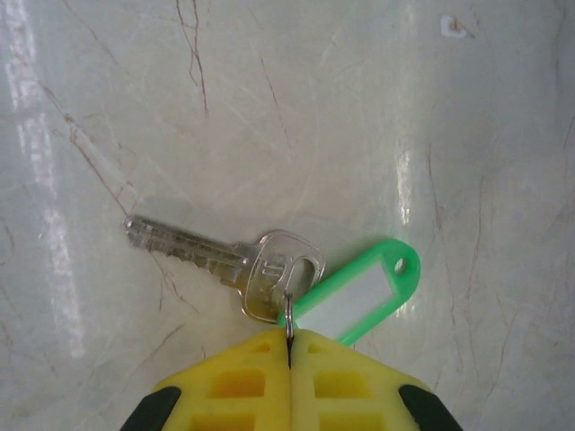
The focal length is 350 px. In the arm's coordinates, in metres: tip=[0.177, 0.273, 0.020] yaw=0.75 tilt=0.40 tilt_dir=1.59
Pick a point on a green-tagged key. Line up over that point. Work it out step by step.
Green-tagged key: pixel (202, 251)
Going straight down, the gripper lands at: (281, 335)
Gap right in the image ≈ -0.021 m
Gap up in the image ≈ 0.026 m
Image right, in the arm's axes = (cos(yaw), sin(yaw)) = (cos(0.75), sin(0.75)) = (0.732, 0.682)
Image up, in the arm's axes = (-sin(yaw), cos(yaw)) = (-0.682, 0.732)
Move = gap right × image right + gap up × image up = -0.021 × (0.732, 0.682) + 0.026 × (-0.682, 0.732) = (-0.033, 0.005) m
Goal = tip + move = (0.177, 0.273) + (-0.033, 0.005) = (0.144, 0.278) m
Length of the move = √((-0.033)² + 0.005²) = 0.033 m
Already lined up (within 0.02 m)? 0.033 ≥ 0.02, so no
